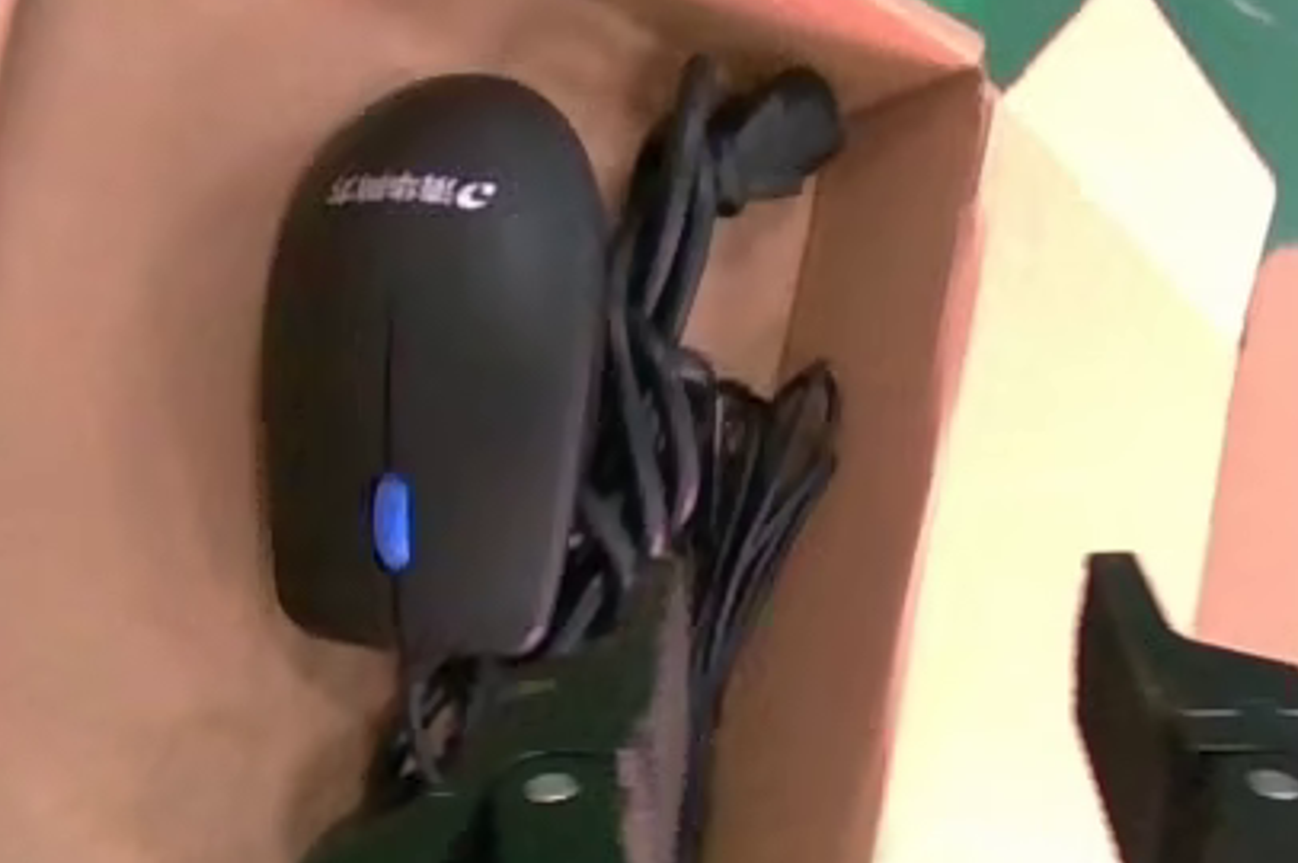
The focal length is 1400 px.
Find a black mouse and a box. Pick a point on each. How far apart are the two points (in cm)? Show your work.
Black mouse: at (436, 311), depth ≈ 20.4 cm
Box: at (87, 736), depth ≈ 20.1 cm
Offset across the image ≈ 8.0 cm
Depth offset = 20.4 - 20.1 = 0.3 cm
Distance = √(offset across the image² + depth offset²) = √(8.0² + 0.3²) = 8.0 cm
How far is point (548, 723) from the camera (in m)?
0.126
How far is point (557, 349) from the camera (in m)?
0.213
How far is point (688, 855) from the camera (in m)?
0.263
